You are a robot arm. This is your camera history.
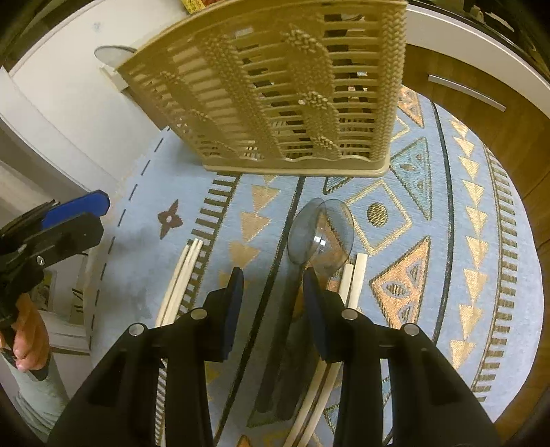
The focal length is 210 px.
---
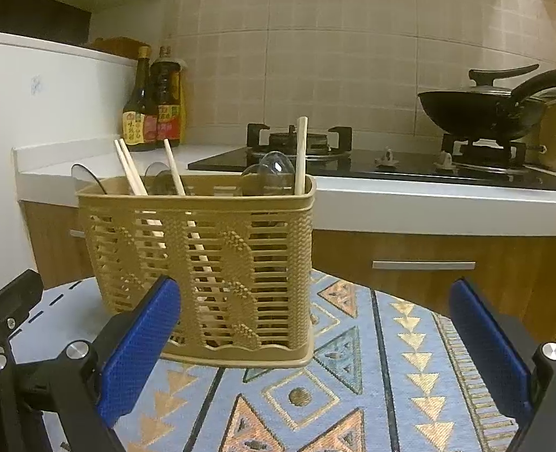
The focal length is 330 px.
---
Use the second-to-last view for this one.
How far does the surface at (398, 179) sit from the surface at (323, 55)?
12 cm
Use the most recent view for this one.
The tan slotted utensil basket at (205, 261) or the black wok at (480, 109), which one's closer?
the tan slotted utensil basket
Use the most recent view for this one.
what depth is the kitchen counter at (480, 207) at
36 cm
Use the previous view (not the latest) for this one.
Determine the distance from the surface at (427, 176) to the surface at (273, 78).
15 cm
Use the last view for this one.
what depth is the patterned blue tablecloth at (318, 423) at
20 cm
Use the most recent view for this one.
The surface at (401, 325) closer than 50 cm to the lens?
yes
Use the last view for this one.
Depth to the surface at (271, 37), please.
88 cm
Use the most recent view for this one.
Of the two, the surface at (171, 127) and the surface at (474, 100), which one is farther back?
the surface at (171, 127)
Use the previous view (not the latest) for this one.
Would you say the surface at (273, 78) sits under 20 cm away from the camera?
yes
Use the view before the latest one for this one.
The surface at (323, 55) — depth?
7 cm
